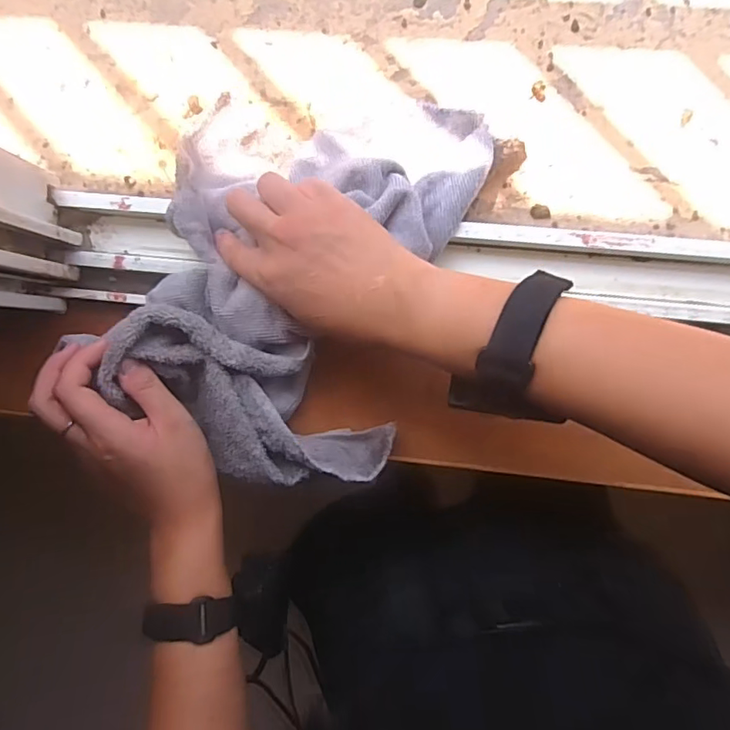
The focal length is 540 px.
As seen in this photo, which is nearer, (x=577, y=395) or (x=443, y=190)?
(x=577, y=395)

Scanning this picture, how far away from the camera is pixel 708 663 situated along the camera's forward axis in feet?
0.944

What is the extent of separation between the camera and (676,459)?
0.261 m

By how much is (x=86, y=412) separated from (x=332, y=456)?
0.560 feet

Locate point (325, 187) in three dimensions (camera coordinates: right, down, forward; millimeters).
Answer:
(-27, -111, 334)

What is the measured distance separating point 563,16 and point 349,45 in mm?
165

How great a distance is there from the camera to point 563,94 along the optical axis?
1.422 ft

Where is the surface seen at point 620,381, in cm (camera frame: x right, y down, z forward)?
(11.6, 0.7, 26.2)

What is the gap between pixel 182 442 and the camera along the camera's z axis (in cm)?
34.6

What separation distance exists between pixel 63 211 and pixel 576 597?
1.525 feet

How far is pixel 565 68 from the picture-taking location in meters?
0.433

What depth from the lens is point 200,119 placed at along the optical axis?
42.6 centimetres

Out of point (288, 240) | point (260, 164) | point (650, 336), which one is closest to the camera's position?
point (650, 336)

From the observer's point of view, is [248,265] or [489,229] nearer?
[248,265]

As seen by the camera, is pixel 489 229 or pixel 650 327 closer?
pixel 650 327

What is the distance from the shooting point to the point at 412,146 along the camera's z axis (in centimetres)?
41.4

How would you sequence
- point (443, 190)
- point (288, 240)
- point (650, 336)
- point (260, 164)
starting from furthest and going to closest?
point (260, 164) → point (443, 190) → point (288, 240) → point (650, 336)

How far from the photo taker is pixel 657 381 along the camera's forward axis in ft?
0.835

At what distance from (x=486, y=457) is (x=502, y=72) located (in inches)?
11.77

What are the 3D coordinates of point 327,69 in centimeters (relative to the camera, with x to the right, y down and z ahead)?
(-3.3, -23.7, 43.1)

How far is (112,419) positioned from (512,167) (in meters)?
0.348

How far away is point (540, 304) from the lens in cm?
27.7

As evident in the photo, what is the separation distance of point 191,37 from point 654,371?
1.379 feet
